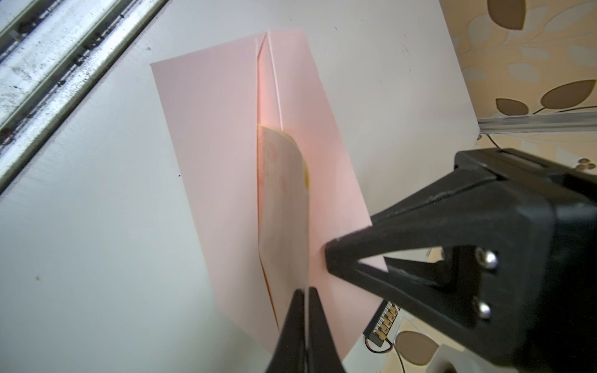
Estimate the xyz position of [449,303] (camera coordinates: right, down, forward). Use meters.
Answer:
(0.068, 0.051, 0.096)

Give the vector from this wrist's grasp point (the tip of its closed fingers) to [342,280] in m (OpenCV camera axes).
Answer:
(0.024, 0.004, 0.031)

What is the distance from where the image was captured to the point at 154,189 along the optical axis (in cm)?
21.6

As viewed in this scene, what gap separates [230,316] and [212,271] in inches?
2.83

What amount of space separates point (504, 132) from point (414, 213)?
0.793 m

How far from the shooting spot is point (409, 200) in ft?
0.344

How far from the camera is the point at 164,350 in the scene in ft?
0.801

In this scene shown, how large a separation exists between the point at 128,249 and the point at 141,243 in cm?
1.1

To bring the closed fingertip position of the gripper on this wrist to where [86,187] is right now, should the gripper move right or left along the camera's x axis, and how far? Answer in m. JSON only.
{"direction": "left", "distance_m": 0.195}

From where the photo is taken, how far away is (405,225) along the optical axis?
9.2cm

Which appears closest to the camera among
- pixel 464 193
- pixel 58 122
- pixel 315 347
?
pixel 315 347

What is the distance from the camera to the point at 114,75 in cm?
18.8

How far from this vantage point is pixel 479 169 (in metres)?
0.092

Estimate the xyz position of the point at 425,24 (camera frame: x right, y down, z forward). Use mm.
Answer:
(253, -305, 427)

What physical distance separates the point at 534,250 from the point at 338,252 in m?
0.072

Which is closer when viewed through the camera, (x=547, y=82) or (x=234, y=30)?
(x=234, y=30)

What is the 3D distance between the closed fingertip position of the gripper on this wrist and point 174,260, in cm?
20.4

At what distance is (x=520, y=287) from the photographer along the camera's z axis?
0.072 metres

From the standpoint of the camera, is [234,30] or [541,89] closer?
[234,30]

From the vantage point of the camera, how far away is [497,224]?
0.233ft

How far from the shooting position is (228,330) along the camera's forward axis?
28.5 cm

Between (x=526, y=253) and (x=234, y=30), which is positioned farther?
(x=234, y=30)

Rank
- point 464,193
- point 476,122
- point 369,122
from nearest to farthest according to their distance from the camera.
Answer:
point 464,193 → point 369,122 → point 476,122

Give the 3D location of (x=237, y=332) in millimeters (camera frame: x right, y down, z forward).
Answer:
(-90, 194, 293)

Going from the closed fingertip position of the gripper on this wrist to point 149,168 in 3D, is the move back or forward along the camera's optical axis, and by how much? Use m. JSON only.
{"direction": "forward", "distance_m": 0.117}

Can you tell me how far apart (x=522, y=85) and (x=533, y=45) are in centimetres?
10.0

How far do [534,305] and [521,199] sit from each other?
37mm
